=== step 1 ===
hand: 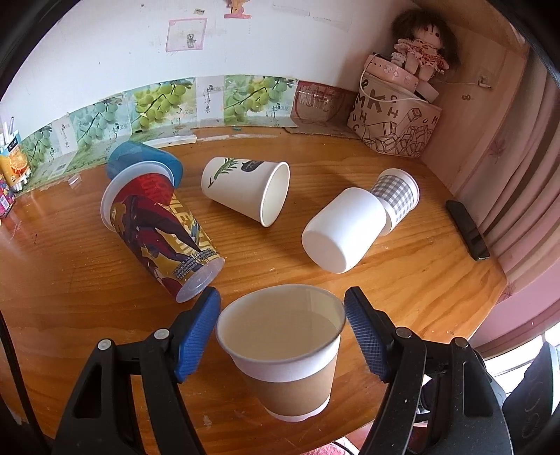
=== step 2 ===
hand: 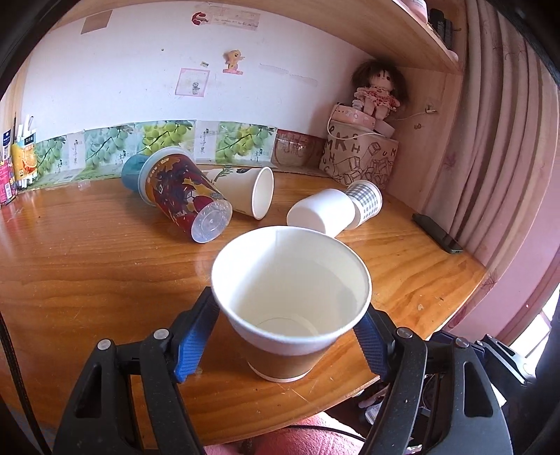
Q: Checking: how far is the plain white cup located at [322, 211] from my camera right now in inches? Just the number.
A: 9.5
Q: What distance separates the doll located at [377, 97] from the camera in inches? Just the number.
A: 18.4
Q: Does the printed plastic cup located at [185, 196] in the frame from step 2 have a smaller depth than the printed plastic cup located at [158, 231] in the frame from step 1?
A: No.
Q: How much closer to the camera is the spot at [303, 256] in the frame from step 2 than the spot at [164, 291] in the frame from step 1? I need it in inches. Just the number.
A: 2.4
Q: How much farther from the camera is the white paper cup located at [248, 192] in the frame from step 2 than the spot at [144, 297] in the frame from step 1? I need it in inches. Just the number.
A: 3.3
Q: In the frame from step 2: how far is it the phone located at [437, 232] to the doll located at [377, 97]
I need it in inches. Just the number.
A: 15.6
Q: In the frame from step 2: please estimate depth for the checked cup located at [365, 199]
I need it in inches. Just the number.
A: 12.3
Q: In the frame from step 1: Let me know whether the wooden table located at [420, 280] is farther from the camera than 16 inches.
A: No.
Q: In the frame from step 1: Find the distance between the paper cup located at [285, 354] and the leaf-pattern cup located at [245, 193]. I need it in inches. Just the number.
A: 6.2
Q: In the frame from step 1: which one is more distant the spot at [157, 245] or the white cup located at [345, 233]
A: white cup located at [345, 233]
